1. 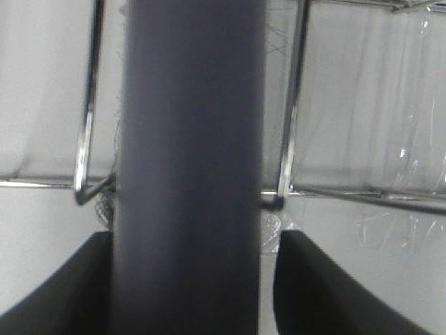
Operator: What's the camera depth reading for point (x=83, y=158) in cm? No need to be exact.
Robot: roughly 18 centimeters
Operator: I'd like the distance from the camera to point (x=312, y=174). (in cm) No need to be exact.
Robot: roughly 19 centimeters
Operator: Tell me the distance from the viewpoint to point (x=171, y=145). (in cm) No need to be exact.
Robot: roughly 8 centimeters
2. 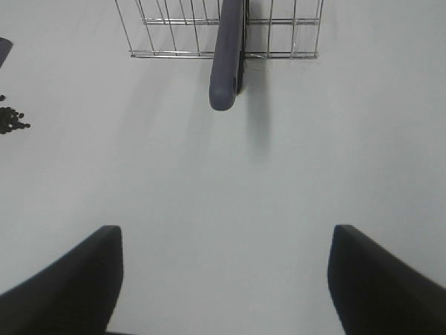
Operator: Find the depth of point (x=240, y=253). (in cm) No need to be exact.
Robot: roughly 43 centimeters
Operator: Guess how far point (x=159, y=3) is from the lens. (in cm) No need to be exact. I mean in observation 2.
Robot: roughly 65 centimeters
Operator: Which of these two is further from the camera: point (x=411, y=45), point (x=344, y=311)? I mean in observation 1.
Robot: point (x=411, y=45)
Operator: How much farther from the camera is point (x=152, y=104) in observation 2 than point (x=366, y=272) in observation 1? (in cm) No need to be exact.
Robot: 34 centimeters
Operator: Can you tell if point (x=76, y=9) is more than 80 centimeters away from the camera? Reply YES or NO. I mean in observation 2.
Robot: NO
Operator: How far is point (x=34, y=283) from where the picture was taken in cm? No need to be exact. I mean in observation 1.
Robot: roughly 18 centimeters
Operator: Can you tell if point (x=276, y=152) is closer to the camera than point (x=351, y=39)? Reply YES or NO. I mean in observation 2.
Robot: YES
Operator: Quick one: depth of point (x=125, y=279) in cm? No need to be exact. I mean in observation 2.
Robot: roughly 43 centimeters
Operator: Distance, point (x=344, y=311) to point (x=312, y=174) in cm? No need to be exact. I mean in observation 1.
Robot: roughly 11 centimeters
